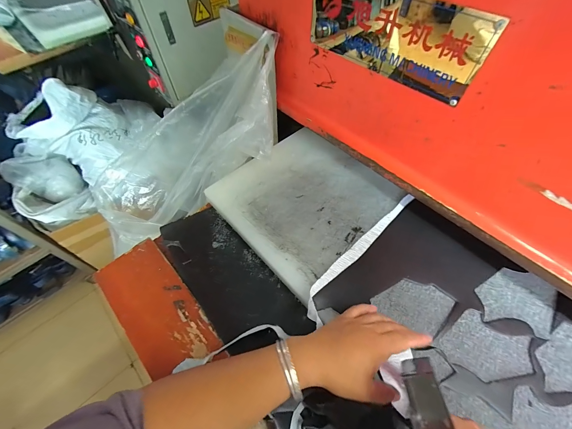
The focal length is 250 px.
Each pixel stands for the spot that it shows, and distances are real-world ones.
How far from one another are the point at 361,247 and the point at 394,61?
0.301m

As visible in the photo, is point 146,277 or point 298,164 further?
point 298,164

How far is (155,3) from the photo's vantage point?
2.320 feet

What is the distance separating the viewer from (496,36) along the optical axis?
0.922 feet

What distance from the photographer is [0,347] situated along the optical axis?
3.703ft

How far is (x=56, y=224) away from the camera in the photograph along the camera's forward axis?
991mm

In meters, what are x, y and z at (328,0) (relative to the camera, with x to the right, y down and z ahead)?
(0.066, -0.330, 0.390)

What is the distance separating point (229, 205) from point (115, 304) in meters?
0.256

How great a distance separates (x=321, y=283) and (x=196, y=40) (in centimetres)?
95.0

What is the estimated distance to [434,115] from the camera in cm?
38.1

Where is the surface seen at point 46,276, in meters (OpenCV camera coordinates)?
(-1.123, 0.290, 1.185)

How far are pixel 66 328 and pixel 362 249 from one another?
1649 millimetres

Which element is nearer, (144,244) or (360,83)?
(360,83)

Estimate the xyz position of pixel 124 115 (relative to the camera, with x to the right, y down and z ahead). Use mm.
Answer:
(-726, -447, 1141)

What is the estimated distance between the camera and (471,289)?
0.423m

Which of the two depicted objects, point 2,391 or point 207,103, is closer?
point 207,103

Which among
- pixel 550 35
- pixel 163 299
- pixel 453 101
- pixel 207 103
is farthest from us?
pixel 207 103

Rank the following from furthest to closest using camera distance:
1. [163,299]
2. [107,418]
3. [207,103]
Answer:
[207,103]
[163,299]
[107,418]

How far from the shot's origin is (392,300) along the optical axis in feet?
1.352

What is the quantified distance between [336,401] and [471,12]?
51.9 centimetres

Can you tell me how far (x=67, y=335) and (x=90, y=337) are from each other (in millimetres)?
116

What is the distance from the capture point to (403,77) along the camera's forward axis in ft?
1.239

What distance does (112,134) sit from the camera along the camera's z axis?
3.565 ft
